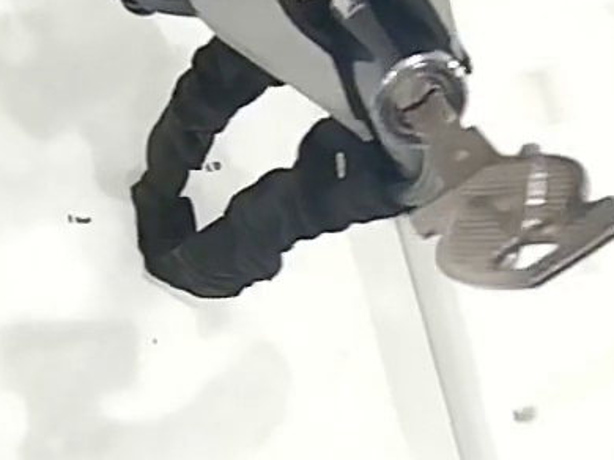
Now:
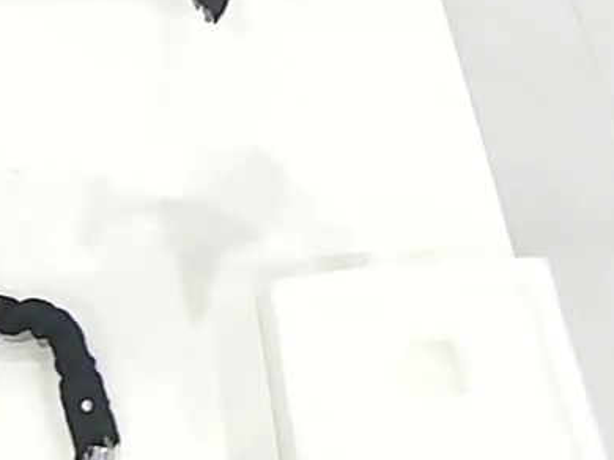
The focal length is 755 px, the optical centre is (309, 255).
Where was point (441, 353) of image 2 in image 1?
[540, 81]
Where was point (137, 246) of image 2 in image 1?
out of view
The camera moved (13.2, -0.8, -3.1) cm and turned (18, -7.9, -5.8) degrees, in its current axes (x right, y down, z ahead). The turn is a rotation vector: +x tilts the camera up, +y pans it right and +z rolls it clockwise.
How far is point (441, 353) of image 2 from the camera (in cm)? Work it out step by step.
Same point in image 1: (540, 81)
Lens distortion: small
Corrected for the turn = (540, 81) rotated by (-18, 7.9, 5.8) degrees = (660, 349)
Shift in x = 660 - 441 = 219 px
Pixels from centre = 660 - 309 = 351 px
Depth = (focal length × move right - pixels from centre × move ahead) / shift = (755 × 13.2 - 351 × (-3.1)) / 219 = (9966 - (-1088.1)) / 219 = 11054.1 / 219 = 50.5 cm
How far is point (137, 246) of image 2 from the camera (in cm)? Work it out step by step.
Same point in image 1: out of view, so can't triangulate
Depth ≈ 51.5 cm
